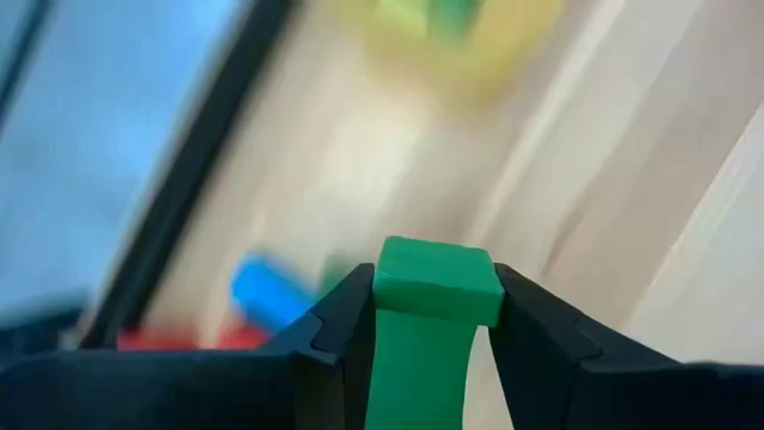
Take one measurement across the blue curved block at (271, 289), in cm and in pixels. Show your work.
Actual size ≈ 3.2 cm
Edge pixels: (245, 316), (288, 273)
Size in the image = √((288 − 245)² + (316 − 273)²) = 61 px
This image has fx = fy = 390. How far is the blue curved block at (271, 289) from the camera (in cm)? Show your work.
Distance = focal length × actual size ÷ size in the image = 390 × 3.2 ÷ 61 = 20.5 cm
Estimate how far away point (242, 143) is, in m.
0.224
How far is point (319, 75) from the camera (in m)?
0.218
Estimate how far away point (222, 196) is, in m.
0.227
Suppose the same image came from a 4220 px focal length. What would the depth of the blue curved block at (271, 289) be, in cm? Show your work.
Distance = focal length × actual size ÷ size in the image = 4220 × 3.2 ÷ 61 = 221.4 cm
